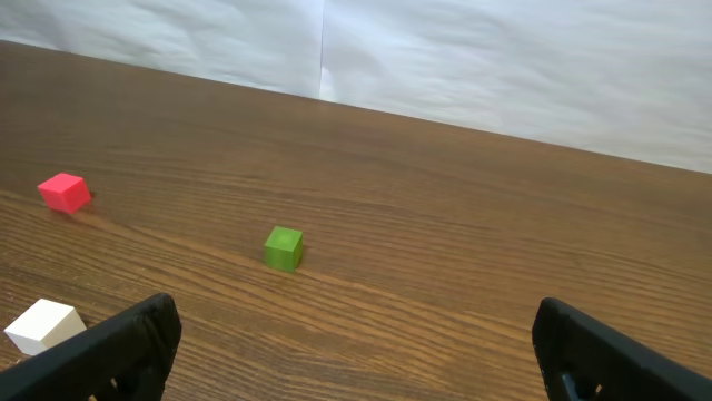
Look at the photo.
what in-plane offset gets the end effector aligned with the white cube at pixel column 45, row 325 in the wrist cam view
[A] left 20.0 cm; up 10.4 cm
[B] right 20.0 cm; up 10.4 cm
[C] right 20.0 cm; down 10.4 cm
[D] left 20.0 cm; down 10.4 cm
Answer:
[D]
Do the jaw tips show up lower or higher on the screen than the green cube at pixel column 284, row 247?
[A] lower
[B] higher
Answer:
[A]
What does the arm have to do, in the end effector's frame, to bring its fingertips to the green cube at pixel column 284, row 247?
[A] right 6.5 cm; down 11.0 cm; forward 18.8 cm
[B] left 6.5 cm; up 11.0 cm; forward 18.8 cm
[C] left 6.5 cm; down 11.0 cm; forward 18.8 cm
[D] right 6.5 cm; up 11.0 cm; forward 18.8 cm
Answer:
[C]
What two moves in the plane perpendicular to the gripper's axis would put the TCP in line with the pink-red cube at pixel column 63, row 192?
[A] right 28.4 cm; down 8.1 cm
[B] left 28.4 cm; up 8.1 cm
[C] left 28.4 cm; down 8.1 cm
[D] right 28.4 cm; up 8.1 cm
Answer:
[C]
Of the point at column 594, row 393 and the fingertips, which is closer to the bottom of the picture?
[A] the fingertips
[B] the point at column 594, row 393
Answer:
[B]
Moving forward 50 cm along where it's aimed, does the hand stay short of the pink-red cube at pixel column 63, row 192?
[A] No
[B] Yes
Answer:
[A]
